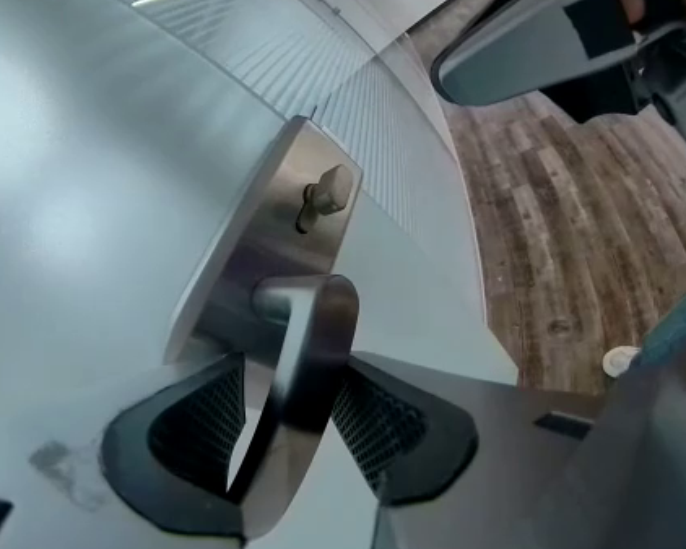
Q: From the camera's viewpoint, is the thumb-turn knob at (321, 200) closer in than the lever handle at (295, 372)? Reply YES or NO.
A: NO
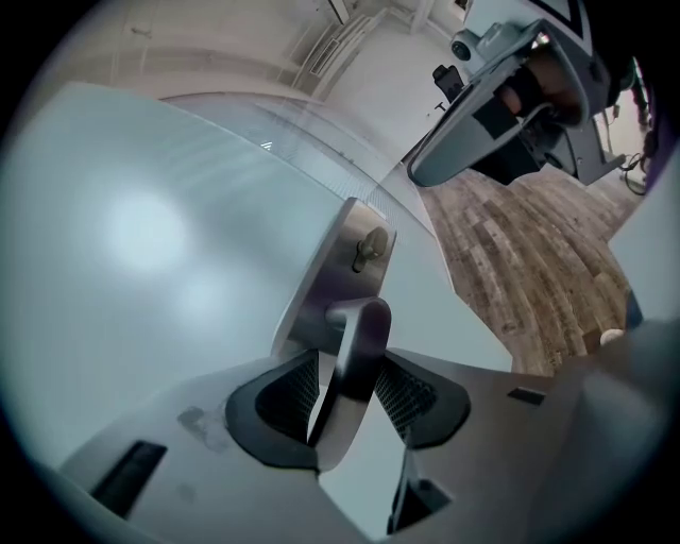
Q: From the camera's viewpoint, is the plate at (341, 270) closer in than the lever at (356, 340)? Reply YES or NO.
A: NO
